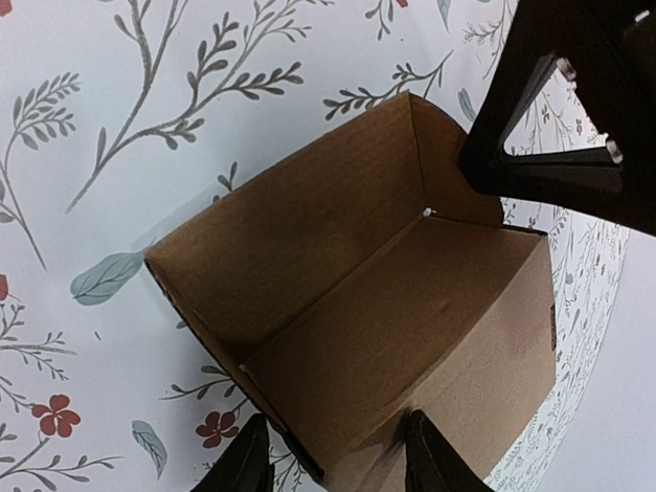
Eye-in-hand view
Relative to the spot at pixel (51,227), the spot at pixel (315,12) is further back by 31mm.
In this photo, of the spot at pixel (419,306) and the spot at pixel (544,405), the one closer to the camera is the spot at pixel (419,306).
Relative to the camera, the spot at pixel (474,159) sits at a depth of 111mm.
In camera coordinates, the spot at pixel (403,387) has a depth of 91mm.
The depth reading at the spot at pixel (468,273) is 117mm.
